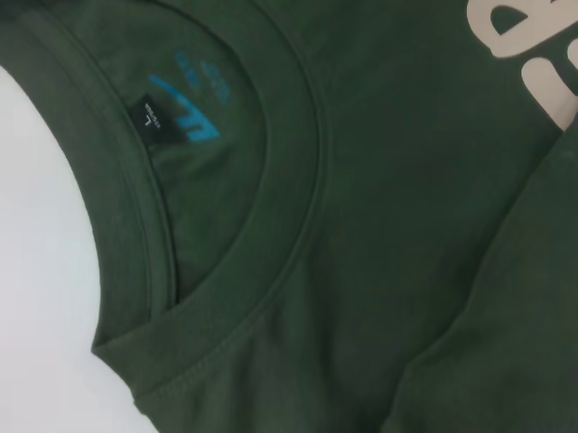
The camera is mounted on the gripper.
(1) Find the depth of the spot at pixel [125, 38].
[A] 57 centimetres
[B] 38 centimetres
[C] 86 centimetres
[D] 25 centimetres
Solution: [D]
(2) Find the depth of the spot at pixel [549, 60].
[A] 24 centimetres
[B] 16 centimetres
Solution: [A]
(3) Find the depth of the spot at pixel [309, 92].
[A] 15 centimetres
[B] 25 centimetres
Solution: [B]
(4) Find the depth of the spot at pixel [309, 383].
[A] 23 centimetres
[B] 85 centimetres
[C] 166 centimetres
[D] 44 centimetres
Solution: [A]
